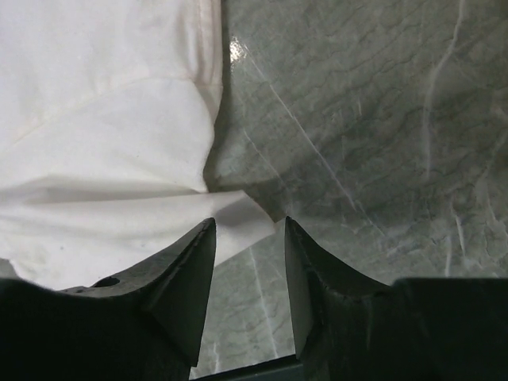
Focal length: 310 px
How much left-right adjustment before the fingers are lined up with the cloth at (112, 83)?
left 0.068 m
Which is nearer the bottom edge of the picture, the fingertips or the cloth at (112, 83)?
the fingertips
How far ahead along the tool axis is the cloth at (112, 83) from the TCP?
0.056 m
